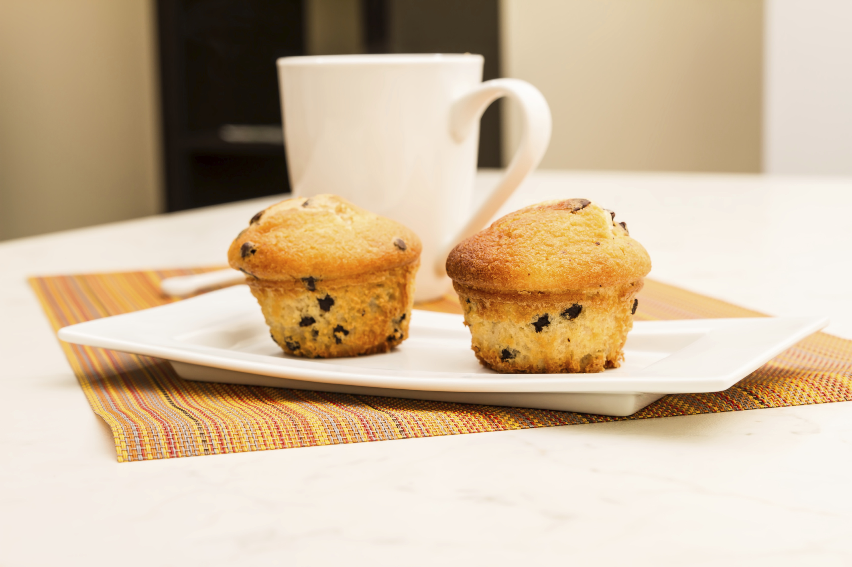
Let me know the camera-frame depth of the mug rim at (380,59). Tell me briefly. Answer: The depth is 59.1 centimeters.
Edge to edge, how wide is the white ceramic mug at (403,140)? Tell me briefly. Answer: Just about 11.1 centimeters.
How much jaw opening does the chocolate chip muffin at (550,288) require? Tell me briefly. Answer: Probably around 6.3 centimeters.
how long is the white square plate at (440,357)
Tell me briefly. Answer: Around 25.7 centimeters, longest side.
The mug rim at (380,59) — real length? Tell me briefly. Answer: Estimated 9.0 centimeters.
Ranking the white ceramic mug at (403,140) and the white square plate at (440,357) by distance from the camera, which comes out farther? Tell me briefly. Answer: The white ceramic mug is more distant.
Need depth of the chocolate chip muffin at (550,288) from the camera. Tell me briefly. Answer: The chocolate chip muffin at (550,288) sits about 44.4 centimeters away.
